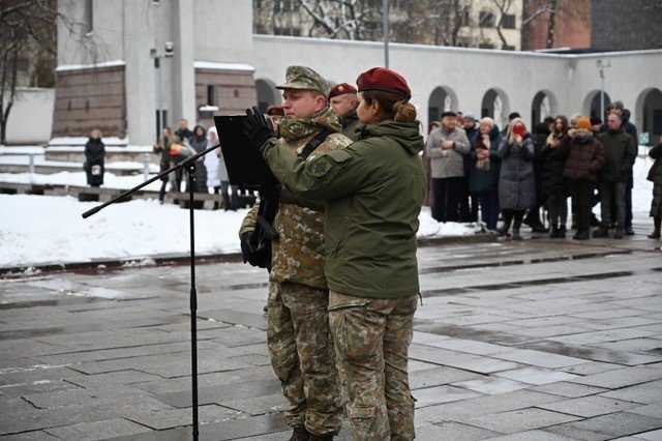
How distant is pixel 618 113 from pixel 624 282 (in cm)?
631

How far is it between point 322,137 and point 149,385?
2.75 m

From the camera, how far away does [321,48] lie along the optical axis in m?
55.6

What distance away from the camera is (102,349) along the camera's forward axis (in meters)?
9.83

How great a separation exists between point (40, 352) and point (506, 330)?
12.8ft

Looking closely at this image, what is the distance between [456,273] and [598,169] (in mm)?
4895

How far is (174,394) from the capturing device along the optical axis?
802cm

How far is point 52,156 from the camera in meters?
52.2

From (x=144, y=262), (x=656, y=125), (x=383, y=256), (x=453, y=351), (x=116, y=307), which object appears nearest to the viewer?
(x=383, y=256)

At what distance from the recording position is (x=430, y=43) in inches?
3110

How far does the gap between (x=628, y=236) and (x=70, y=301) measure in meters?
10.6

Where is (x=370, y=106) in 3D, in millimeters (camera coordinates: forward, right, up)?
(5758, 188, 540)

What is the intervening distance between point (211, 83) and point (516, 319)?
42140 millimetres

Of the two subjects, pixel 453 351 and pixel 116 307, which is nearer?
pixel 453 351

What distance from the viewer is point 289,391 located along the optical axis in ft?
21.4

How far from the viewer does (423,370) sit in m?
8.75

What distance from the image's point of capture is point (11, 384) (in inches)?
333

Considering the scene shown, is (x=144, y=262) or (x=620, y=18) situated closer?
(x=144, y=262)

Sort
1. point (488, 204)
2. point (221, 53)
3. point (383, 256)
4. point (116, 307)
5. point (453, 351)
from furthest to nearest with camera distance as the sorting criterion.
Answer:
point (221, 53) > point (488, 204) > point (116, 307) > point (453, 351) > point (383, 256)

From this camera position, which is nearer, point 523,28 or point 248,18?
point 248,18

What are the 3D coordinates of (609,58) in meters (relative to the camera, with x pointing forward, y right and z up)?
(62.16, 14.21, 8.25)

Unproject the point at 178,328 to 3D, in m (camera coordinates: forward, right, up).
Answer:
(10.88, -1.36, -0.96)

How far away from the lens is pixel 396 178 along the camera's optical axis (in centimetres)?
570
